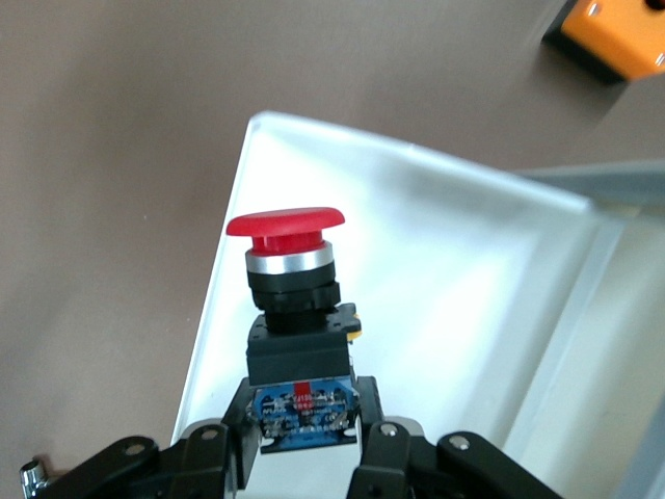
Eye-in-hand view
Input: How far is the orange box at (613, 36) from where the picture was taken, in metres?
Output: Approximately 0.294 metres.
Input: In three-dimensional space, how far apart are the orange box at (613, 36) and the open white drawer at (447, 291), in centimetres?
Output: 22.4 centimetres or so.
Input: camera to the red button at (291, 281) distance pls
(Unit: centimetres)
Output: Roughly 13.2 centimetres from the viewpoint.
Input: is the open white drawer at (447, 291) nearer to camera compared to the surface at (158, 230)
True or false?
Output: True.
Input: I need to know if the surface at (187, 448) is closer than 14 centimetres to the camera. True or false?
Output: True.
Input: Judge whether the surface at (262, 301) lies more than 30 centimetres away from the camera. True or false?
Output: False.
